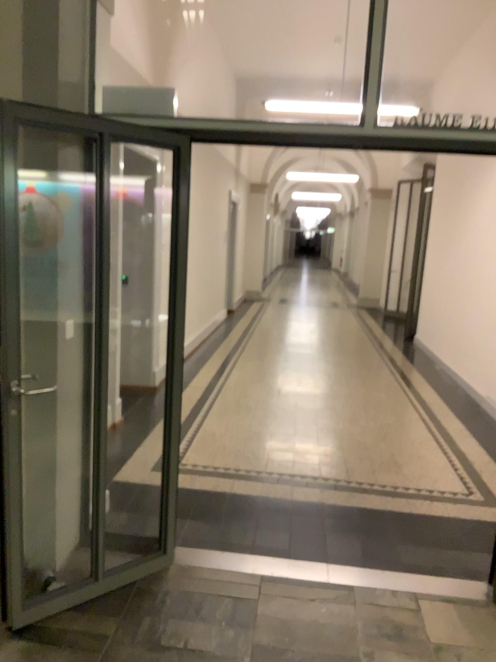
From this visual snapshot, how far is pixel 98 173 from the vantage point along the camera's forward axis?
89.6 inches

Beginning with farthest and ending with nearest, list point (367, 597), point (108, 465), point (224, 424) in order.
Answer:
point (224, 424), point (108, 465), point (367, 597)

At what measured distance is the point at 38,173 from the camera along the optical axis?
2.27 m

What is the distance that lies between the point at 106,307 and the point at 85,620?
1.35 m

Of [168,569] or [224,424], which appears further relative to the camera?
[224,424]

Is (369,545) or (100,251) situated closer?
(100,251)

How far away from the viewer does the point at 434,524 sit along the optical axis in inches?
132

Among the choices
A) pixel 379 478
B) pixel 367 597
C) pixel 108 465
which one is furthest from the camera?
pixel 379 478

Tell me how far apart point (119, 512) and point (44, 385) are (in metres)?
1.09

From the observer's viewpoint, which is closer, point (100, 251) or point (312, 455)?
point (100, 251)

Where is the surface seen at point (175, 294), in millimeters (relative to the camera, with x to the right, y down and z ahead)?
(-338, -137, 2631)

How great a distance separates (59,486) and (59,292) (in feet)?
3.09

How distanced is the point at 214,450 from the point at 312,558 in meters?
1.51

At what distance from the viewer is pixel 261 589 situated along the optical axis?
2654 millimetres

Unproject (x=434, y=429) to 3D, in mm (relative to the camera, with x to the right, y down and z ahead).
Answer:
(1650, 930, 4898)

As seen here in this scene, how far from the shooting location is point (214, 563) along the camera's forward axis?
2.83m

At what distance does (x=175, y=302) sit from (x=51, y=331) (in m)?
0.57

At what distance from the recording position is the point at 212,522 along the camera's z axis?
3227 mm

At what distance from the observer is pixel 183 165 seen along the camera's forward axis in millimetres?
2479

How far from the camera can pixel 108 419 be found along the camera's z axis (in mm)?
2459

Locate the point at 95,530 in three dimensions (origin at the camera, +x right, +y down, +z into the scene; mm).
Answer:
(-685, 933, 2512)

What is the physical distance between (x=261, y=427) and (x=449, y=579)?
221 cm

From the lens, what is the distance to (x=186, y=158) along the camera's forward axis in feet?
8.17
